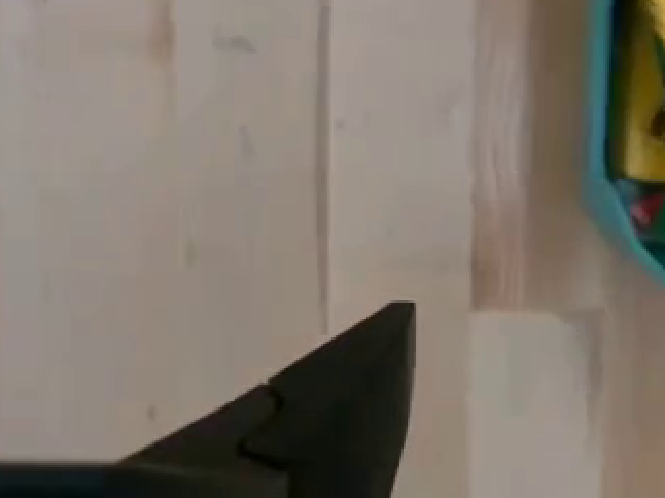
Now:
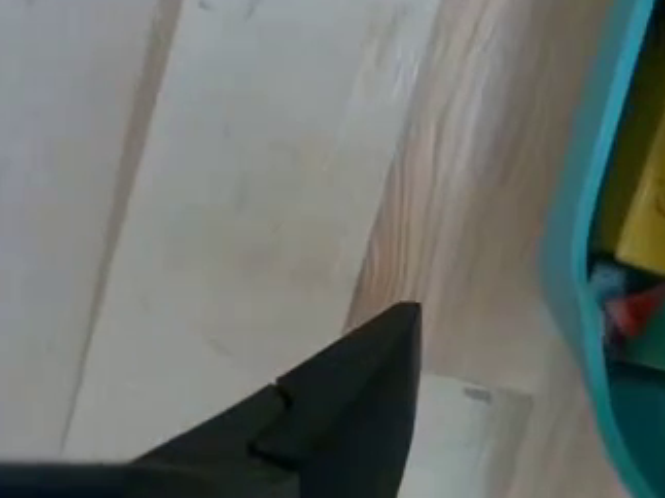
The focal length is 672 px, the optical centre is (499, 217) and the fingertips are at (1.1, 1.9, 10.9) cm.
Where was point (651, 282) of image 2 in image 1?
[653, 190]
